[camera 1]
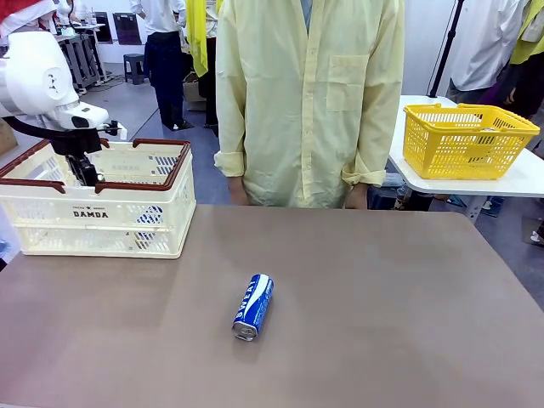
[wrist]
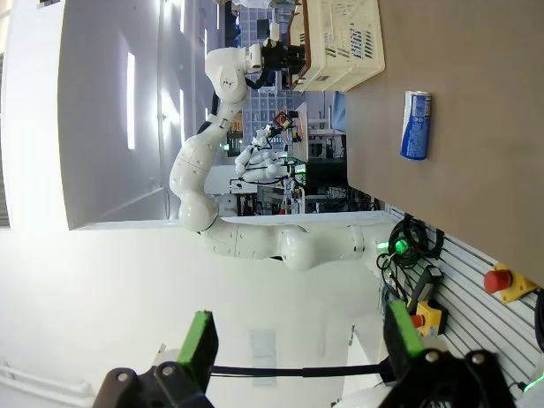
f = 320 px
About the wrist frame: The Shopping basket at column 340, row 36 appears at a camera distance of 2.4 ft.
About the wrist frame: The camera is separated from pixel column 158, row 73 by 12.1 ft.
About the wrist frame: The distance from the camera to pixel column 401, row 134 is 2.5 ft.
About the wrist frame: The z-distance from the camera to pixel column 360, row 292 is 6.9 ft.
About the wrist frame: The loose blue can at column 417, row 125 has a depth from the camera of 1.8 ft.
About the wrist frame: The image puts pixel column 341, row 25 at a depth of 2.4 ft.
